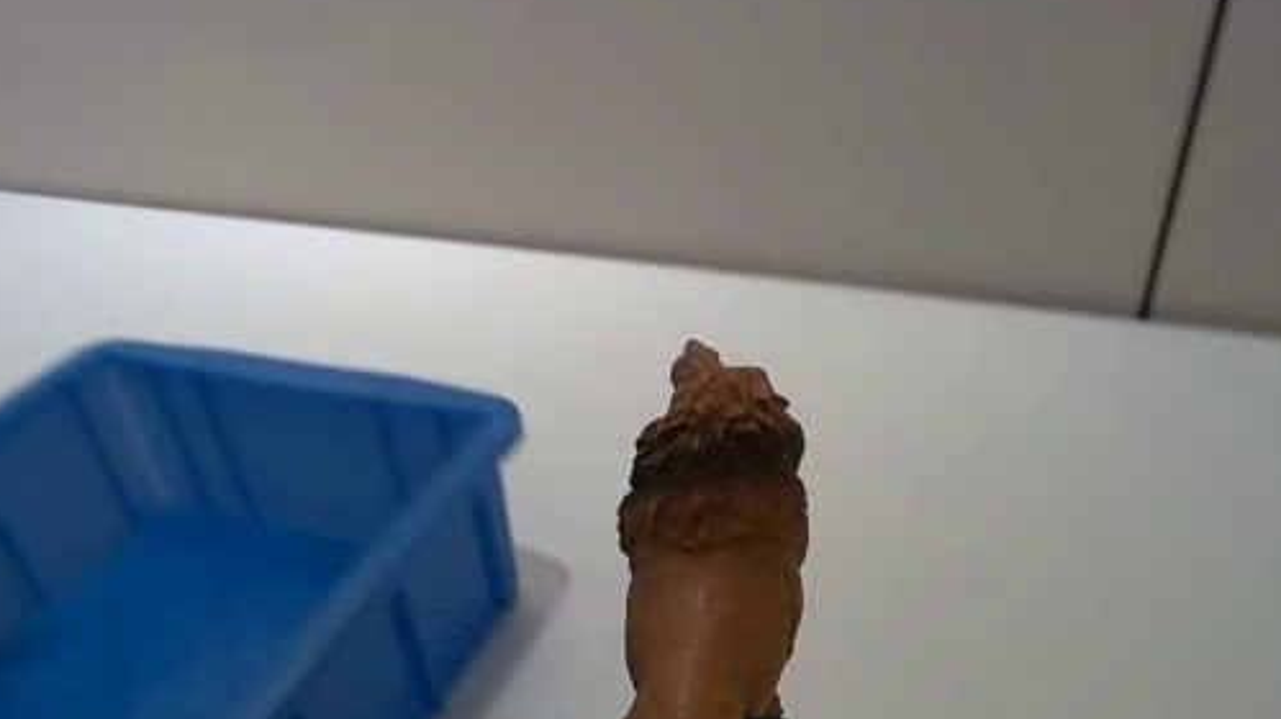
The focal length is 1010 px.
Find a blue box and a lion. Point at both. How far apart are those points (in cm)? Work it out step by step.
Blue box: at (157, 617), depth: about 35.0 cm
Lion: at (712, 514), depth: about 16.9 cm
Offset across the image: about 18.6 cm
Depth offset = 35.0 - 16.9 = 18.1 cm
Straight-line distance = sqrt(offset across the image^2 + depth offset^2) = sqrt(18.6^2 + 18.1^2) = 26.0 cm
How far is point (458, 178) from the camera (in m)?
0.579
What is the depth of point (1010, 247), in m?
0.490
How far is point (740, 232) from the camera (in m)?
0.538
